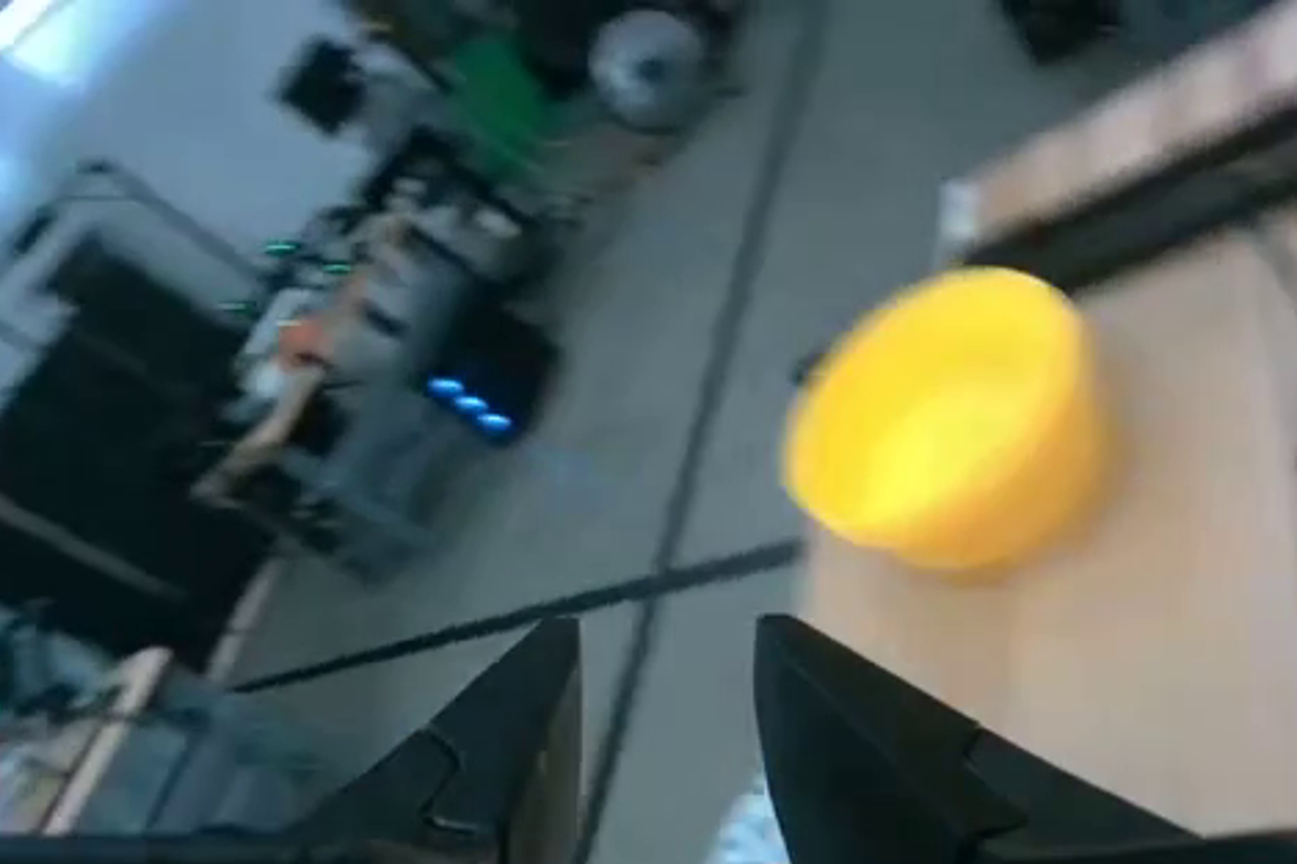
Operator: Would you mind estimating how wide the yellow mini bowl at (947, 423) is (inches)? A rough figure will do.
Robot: Roughly 5 in
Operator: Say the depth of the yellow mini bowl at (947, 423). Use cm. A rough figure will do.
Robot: Roughly 38 cm
